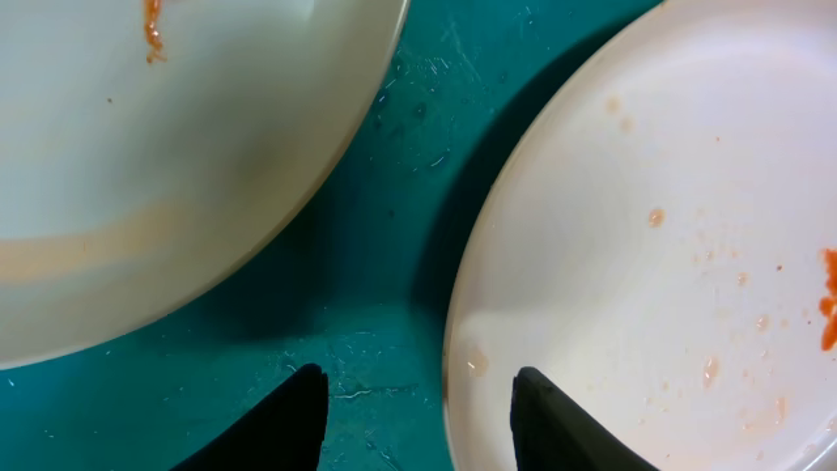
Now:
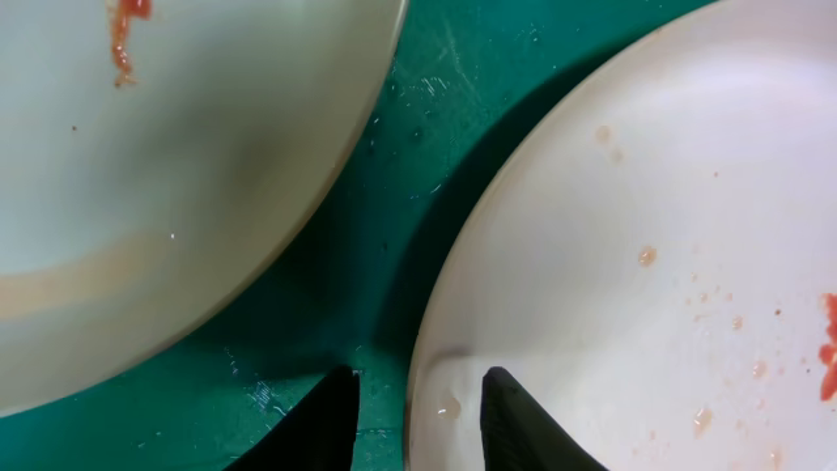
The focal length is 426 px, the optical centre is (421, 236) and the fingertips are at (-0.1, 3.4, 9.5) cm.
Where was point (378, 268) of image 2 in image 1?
[386, 234]
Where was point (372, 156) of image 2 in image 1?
[378, 129]
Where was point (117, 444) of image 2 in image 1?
[142, 398]
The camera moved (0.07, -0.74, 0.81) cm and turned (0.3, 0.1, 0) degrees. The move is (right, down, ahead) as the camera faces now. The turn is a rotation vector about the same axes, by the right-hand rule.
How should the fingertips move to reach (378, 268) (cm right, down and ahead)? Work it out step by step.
In image 1: (386, 234)
Lens distortion: small
Corrected for the turn = (386, 234) rotated by (-0.3, -0.1, 0) degrees = (385, 236)
Parallax in y = 236 - 268 = -32 px
Pixels from centre = 236 - 236 = 0 px
Depth = (focal length * move down - pixels from centre * move ahead) / parallax = (426 * (-0.74) - 0 * 0.81) / (-32) = (-315.24 - 0) / (-32) = -315.24 / (-32) = 9.9 cm
Right of the camera = (x - centre x) * depth / focal length = (378 - 421) * 9.9 / 426 = -1.0 cm
Down from the camera = (y - centre y) * depth / focal length = (268 - 236) * 9.9 / 426 = 0.7 cm
Offset = (right, down, depth) - fingertips = (-1.0, 0.7, 9.9) - (-0.1, 3.4, 9.5) = (-0.9, -2.7, 0.4) cm
Is that point where the fingertips would close? no
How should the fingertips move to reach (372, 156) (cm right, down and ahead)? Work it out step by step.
In image 1: (378, 129)
Lens distortion: small
Corrected for the turn = (378, 129) rotated by (-0.3, -0.1, 0) degrees = (377, 131)
Parallax in y = 131 - 156 = -25 px
Pixels from centre = 131 - 236 = -105 px
Depth = (focal length * move down - pixels from centre * move ahead) / parallax = (426 * (-0.74) - (-105) * 0.81) / (-25) = (-315.24 - (-85.05)) / (-25) = -230.19 / (-25) = 9.2 cm
Right of the camera = (x - centre x) * depth / focal length = (372 - 421) * 9.2 / 426 = -1.1 cm
Down from the camera = (y - centre y) * depth / focal length = (156 - 236) * 9.2 / 426 = -1.7 cm
Offset = (right, down, depth) - fingertips = (-1.1, -1.7, 9.2) - (-0.1, 3.4, 9.5) = (-1.0, -5.1, -0.3) cm
Is that point where the fingertips would close? no
